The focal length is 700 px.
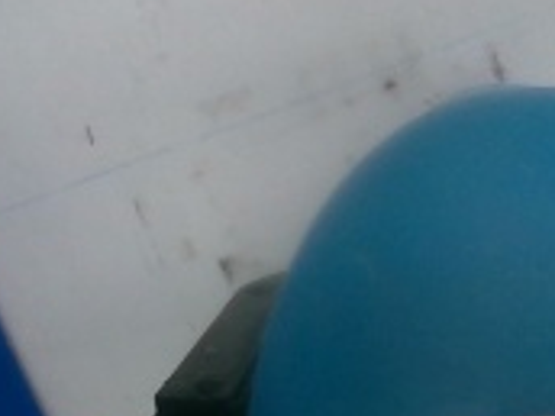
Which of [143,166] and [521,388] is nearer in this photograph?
[521,388]

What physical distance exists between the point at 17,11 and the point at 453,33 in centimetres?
13.1

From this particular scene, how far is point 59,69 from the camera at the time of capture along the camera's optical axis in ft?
0.773

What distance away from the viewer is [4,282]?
25.0 centimetres

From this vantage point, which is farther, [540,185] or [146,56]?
[146,56]

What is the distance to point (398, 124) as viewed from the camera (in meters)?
0.210

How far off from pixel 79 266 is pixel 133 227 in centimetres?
2.3

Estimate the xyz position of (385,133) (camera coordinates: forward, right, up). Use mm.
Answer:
(211, 33, 22)

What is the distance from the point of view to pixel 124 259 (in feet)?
0.783

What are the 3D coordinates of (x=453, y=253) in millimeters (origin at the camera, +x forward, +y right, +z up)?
(70, 18, -5)

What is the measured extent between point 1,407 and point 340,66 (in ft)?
0.492

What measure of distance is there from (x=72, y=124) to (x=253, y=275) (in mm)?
72

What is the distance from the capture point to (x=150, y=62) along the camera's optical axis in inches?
8.97

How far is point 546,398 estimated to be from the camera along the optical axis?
6.1cm

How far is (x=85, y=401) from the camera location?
0.819 ft

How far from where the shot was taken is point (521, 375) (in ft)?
0.204

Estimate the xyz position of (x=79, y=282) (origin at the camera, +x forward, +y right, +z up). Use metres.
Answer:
(0.244, -0.062, -0.025)

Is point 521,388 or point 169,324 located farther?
point 169,324

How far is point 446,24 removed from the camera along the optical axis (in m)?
0.202

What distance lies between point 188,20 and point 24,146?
66 millimetres

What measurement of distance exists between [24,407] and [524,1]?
203mm
